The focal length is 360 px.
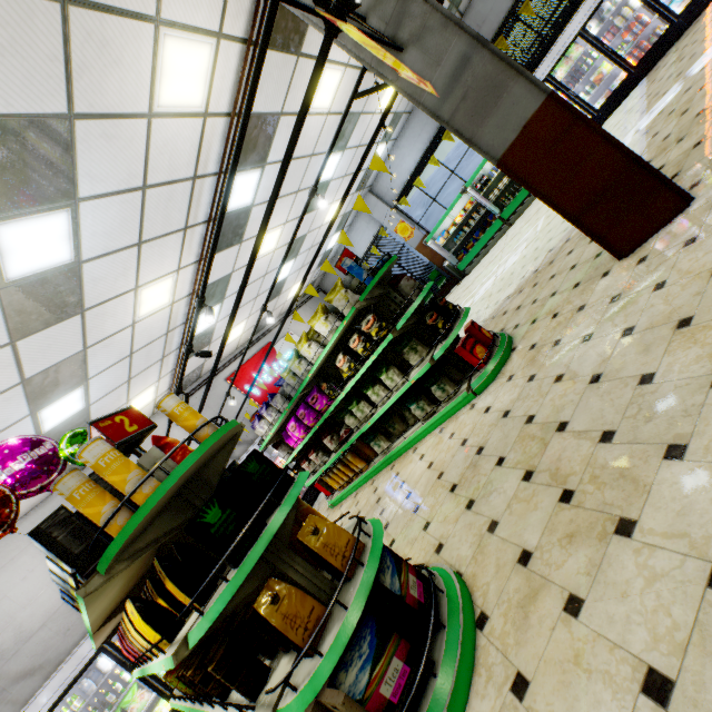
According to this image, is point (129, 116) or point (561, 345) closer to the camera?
point (561, 345)

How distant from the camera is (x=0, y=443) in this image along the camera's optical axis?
144 inches

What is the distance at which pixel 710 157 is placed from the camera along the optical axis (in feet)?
11.0

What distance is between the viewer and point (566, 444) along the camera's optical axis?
245cm

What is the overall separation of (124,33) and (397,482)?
5.68 meters

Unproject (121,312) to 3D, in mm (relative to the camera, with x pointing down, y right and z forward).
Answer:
(-720, -3836, 5832)

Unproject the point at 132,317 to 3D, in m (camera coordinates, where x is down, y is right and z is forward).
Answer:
(-0.67, -3.88, 6.19)

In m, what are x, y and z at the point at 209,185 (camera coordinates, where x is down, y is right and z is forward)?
(-2.71, -2.32, 5.65)

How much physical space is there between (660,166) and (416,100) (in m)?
3.12

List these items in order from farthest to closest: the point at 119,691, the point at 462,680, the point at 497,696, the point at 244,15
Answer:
the point at 119,691
the point at 244,15
the point at 462,680
the point at 497,696

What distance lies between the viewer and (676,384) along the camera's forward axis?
1987 mm

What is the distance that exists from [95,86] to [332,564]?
15.1 ft

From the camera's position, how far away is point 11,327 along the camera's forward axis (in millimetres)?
4262

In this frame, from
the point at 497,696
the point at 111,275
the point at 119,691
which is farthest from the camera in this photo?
the point at 119,691

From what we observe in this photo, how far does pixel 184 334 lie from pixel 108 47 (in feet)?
17.8

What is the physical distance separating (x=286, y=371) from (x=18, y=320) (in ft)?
11.3

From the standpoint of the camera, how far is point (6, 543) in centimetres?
707

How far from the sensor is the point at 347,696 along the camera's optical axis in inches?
82.4

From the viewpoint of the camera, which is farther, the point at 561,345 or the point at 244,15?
the point at 244,15

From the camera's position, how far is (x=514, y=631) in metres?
1.85

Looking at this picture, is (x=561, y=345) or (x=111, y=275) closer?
(x=561, y=345)

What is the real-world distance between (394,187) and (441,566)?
534 inches

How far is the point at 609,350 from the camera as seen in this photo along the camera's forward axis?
2729mm
